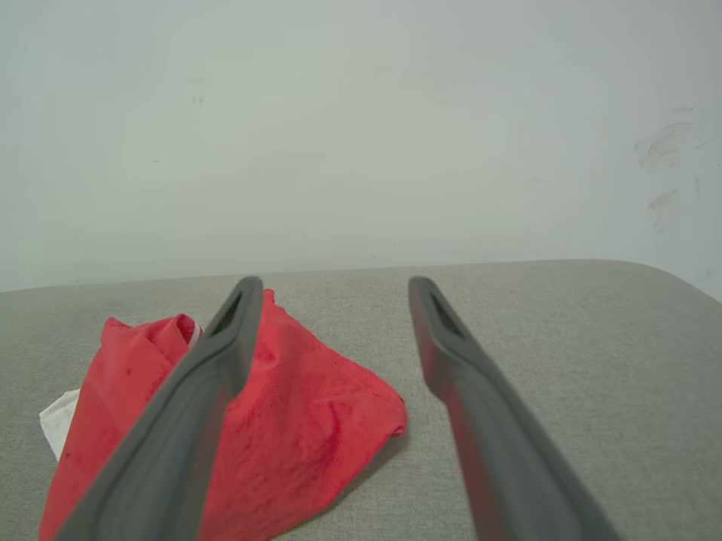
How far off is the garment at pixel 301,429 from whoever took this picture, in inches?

8.6

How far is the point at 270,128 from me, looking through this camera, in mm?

604

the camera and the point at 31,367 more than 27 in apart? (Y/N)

N.

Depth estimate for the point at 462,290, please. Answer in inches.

17.1

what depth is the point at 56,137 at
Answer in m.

0.616

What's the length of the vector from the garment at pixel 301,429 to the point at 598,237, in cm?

64.9

